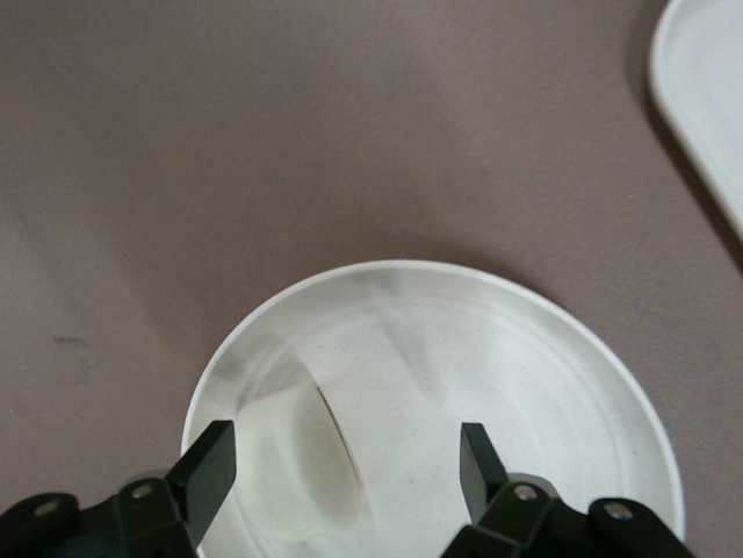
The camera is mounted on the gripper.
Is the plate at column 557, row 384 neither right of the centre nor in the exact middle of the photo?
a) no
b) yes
a) no
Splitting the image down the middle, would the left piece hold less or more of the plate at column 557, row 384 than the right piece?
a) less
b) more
a) less
